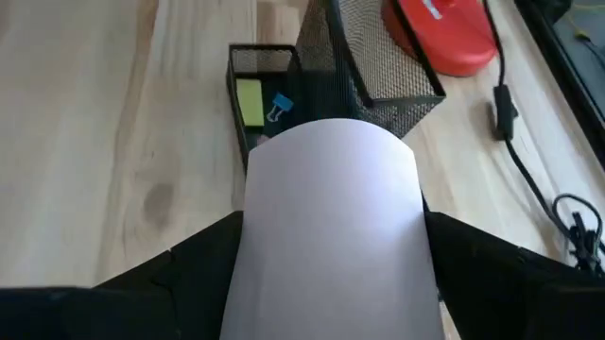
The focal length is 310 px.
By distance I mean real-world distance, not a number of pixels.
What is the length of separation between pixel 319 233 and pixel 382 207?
0.020 meters

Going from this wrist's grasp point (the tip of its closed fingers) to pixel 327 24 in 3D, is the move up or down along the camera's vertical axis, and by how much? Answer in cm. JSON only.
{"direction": "up", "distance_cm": 10.7}

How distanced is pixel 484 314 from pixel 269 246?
5.7 cm

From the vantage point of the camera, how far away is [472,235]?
81 mm

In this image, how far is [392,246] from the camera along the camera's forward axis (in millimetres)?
85

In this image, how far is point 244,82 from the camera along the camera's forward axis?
0.836 ft

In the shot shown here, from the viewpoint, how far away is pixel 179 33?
26.6 cm

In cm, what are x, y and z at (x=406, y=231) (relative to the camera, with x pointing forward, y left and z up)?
(9.0, -2.9, -1.8)

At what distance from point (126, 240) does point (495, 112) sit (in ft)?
1.258

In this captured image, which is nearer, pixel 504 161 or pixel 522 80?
pixel 504 161

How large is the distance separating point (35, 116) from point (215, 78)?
124 mm

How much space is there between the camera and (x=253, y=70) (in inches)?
9.85

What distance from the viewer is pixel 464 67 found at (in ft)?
1.144

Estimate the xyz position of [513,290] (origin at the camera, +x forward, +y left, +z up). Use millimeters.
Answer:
(64, -44, -25)

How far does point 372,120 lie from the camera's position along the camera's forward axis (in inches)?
6.80

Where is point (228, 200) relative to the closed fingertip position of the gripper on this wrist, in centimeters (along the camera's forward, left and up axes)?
(10.7, 6.7, -0.3)

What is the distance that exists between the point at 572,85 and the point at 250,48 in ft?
1.447

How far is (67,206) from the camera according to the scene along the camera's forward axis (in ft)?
0.607

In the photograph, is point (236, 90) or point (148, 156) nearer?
point (148, 156)

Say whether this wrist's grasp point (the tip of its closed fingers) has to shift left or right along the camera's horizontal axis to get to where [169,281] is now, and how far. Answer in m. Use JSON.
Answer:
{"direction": "left", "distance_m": 0.038}

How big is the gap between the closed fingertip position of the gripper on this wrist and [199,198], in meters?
0.133

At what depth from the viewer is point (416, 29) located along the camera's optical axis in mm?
336

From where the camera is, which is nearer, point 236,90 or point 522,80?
point 236,90

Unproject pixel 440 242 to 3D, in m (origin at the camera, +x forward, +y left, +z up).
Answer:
(0.091, -0.039, -0.021)

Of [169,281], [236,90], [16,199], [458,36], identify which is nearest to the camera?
[169,281]

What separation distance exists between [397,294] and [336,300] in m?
0.017

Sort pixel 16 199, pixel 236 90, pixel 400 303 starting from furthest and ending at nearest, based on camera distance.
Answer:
pixel 236 90 → pixel 16 199 → pixel 400 303
